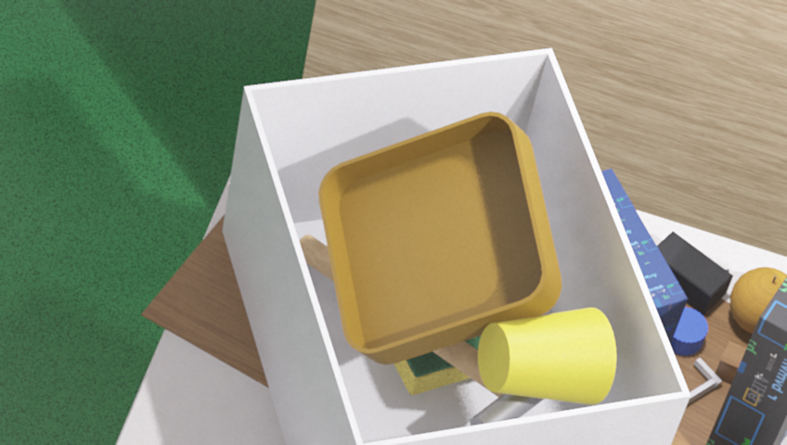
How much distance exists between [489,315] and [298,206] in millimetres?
320

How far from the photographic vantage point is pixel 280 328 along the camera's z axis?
2540 mm

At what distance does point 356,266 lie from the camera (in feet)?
8.463

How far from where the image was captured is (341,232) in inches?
101.99

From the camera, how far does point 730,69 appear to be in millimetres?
3016

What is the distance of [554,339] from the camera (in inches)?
97.11

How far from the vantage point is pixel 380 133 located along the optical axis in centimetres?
265.6

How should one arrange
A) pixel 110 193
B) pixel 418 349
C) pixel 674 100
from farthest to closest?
1. pixel 110 193
2. pixel 674 100
3. pixel 418 349

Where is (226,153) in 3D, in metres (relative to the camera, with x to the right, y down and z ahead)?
(-0.220, -0.091, 3.669)

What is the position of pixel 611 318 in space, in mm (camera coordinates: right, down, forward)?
(200, 88, 2559)

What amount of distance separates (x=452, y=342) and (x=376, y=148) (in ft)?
0.823

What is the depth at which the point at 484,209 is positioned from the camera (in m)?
2.544

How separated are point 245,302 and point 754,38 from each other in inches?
26.26

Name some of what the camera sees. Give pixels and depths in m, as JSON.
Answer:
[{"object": "cup", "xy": [550, 357], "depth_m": 2.461}]

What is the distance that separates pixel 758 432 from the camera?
2.570 metres

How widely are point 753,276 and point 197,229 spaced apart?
3.503 ft

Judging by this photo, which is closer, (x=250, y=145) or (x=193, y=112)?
(x=250, y=145)
